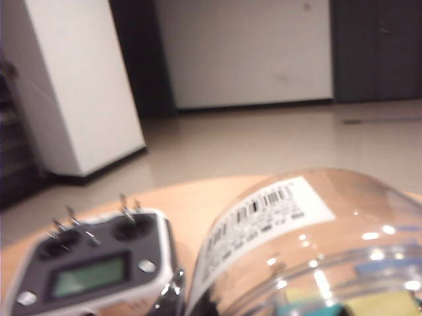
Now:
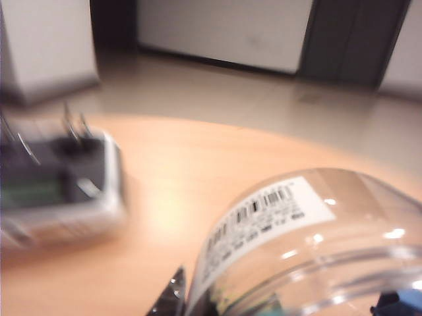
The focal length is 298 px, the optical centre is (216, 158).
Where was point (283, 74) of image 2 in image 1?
[318, 102]
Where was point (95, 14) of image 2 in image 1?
[136, 91]
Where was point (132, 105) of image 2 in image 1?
[179, 164]
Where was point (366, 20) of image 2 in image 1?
[391, 30]
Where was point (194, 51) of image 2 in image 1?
[227, 102]
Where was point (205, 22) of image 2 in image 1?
[232, 74]
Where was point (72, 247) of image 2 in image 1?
out of view
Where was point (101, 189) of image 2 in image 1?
[155, 265]
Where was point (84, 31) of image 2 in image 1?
[128, 109]
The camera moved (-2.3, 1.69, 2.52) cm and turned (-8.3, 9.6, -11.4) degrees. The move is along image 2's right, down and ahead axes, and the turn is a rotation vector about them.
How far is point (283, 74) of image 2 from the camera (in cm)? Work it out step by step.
Match in image 1: (318, 102)
Lens distortion: small
Corrected for the turn = (318, 102) rotated by (8.3, -9.6, 11.4) degrees = (280, 76)
Shift in x = 280 - 283 = -3 px, too small to triangulate
Depth ≈ 444.5 cm
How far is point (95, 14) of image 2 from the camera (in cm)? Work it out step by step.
Match in image 1: (136, 91)
Lens distortion: small
Corrected for the turn = (136, 91) rotated by (8.3, -9.6, 11.4) degrees = (96, 17)
Shift in y = 17 - 14 = 3 px, too small to triangulate
Depth ≈ 494.8 cm
